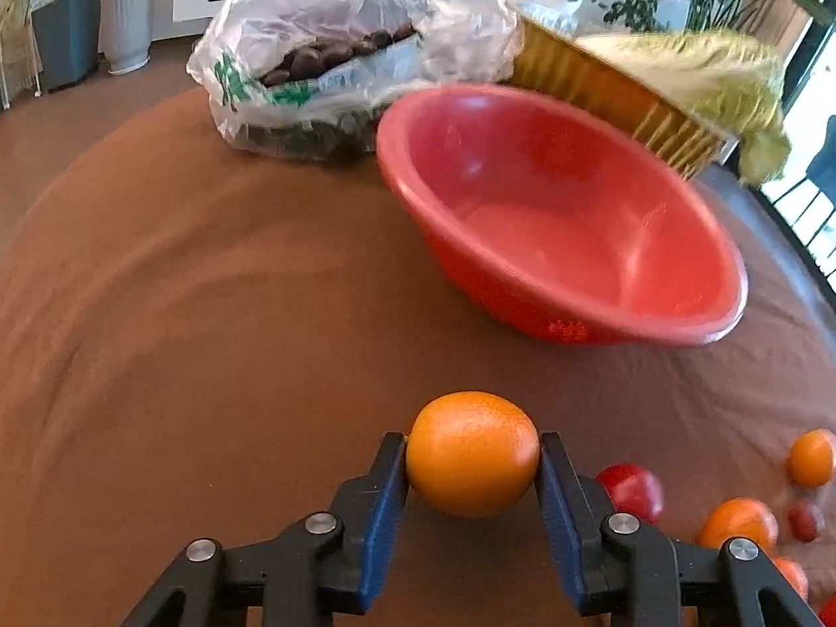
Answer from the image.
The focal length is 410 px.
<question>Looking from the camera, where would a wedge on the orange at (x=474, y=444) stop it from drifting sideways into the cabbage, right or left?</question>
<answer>right</answer>
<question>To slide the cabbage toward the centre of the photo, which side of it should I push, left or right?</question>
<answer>right</answer>
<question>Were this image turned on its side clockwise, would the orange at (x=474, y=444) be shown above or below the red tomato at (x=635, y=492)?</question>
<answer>above</answer>
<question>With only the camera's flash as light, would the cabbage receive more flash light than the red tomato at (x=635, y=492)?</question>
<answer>no</answer>
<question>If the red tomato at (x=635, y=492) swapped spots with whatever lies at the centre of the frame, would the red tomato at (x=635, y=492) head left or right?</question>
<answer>left</answer>
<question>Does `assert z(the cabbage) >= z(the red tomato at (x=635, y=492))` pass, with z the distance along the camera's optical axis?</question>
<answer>yes</answer>
